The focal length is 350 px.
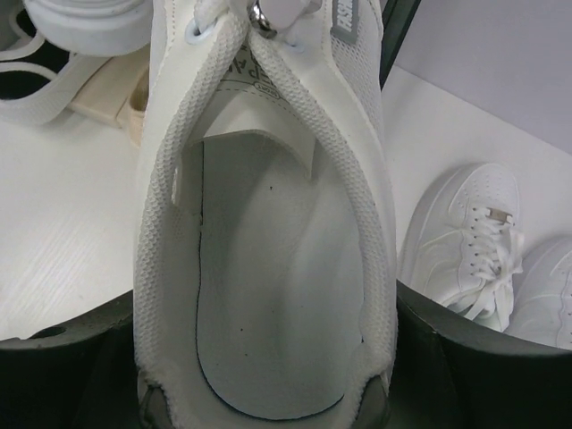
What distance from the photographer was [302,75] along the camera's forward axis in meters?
0.077

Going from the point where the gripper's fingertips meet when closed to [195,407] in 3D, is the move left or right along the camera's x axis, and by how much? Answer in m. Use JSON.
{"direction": "left", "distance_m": 0.019}

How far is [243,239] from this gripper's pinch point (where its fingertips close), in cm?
3.3

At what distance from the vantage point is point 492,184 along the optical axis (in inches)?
15.66

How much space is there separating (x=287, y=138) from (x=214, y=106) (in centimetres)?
2.3

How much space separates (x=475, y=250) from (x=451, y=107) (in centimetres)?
24.1

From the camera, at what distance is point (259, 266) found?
12.1 centimetres

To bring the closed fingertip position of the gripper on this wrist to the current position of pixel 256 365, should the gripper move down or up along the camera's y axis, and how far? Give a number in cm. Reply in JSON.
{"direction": "down", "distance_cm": 2.9}

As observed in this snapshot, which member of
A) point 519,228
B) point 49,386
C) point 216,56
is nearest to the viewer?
point 49,386

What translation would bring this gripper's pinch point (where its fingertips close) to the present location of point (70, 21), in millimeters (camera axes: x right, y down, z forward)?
(-104, -118, 24)

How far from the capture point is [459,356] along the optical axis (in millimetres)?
60

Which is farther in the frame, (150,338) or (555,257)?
(555,257)

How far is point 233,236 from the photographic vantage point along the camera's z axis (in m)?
0.120

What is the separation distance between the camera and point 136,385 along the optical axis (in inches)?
3.08

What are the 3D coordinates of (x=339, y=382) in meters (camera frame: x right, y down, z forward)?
(0.016, 0.049, 0.104)

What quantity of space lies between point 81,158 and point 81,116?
2.26 inches

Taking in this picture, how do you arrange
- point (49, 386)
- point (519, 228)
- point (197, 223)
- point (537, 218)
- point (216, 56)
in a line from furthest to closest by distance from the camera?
1. point (537, 218)
2. point (519, 228)
3. point (197, 223)
4. point (216, 56)
5. point (49, 386)

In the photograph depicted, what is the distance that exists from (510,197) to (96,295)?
1.565ft

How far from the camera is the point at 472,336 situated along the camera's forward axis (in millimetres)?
69

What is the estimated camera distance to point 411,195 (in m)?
0.446

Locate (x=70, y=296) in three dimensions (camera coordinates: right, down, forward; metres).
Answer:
(-0.238, 0.087, 0.382)

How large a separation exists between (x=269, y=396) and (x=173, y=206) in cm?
6.9

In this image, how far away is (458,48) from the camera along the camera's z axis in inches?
16.86

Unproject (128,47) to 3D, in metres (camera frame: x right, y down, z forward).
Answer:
(-0.087, -0.094, 0.191)

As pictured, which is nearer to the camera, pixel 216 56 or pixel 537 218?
pixel 216 56

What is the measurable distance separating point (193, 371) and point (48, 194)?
0.407 metres

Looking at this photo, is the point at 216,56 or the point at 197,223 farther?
the point at 197,223
